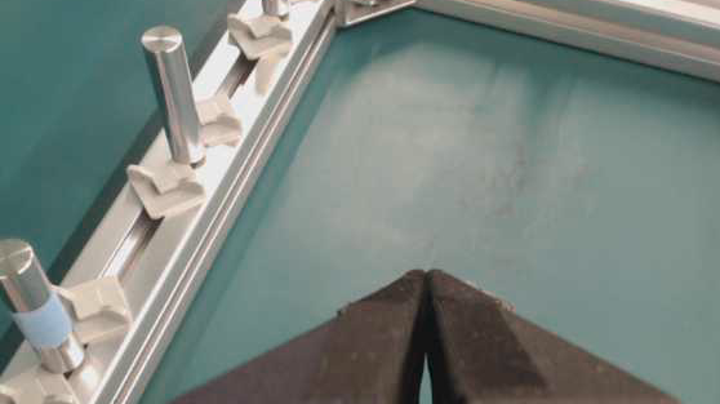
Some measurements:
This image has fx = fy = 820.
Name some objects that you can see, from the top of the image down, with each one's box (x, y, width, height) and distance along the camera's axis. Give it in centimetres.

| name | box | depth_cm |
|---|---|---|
| metal cylindrical peg | [141, 26, 63, 138] | 23.7 |
| beige plastic bracket | [196, 93, 47, 54] | 28.3 |
| beige plastic bracket | [126, 159, 79, 60] | 26.5 |
| metal cylindrical peg | [0, 239, 85, 134] | 21.0 |
| beige plastic bracket | [55, 276, 77, 69] | 23.9 |

